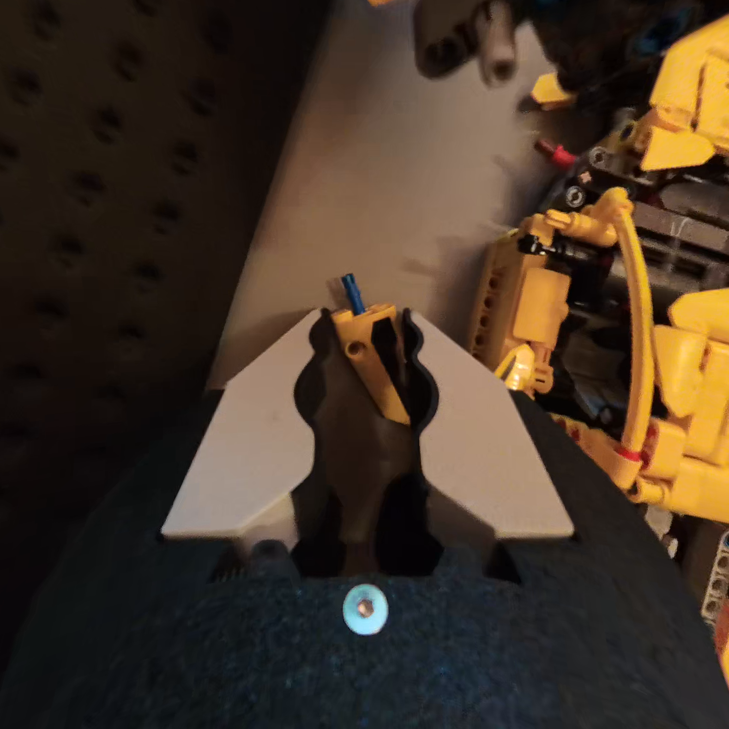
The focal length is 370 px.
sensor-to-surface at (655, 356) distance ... 4 inches.
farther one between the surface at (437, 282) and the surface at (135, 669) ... The surface at (437, 282).
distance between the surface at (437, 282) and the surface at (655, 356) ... 3 inches.
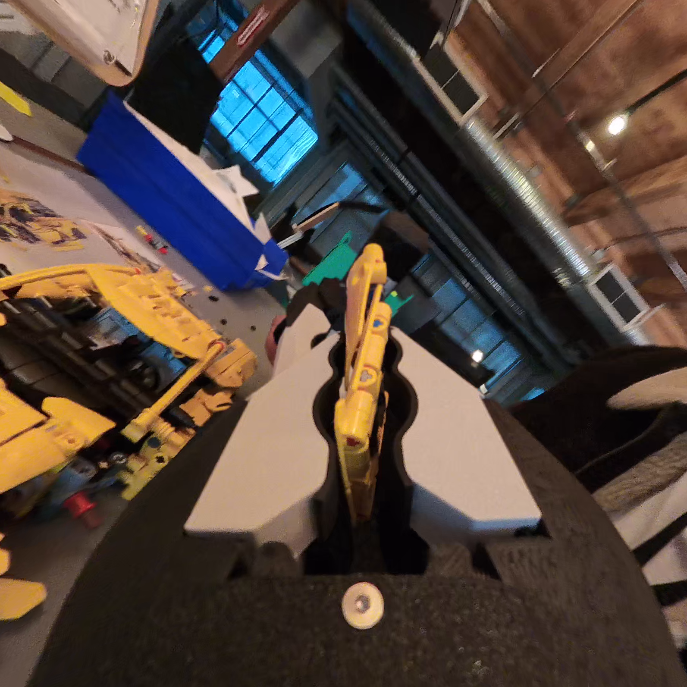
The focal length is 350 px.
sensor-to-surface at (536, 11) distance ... 109 inches.
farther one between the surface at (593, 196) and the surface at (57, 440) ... The surface at (593, 196).
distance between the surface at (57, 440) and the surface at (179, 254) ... 19 inches.
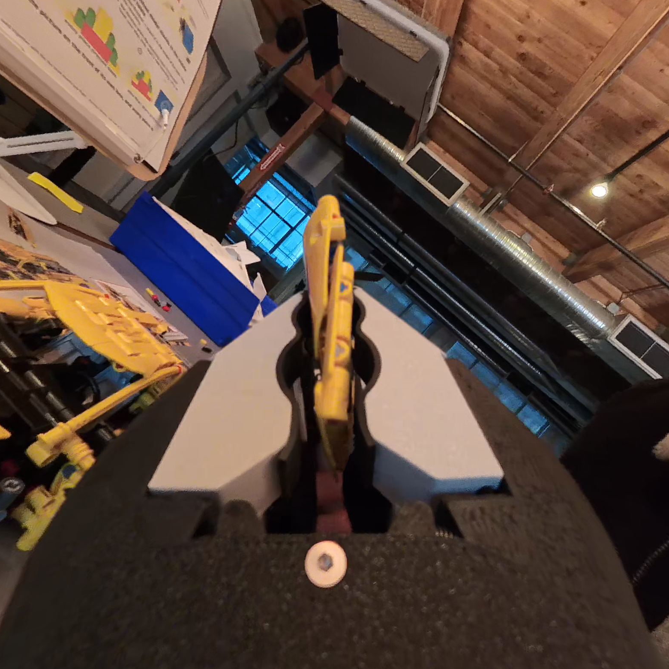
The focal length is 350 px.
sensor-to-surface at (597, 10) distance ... 82 inches.
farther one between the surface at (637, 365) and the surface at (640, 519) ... The surface at (637, 365).
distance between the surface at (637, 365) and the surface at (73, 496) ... 168 inches.
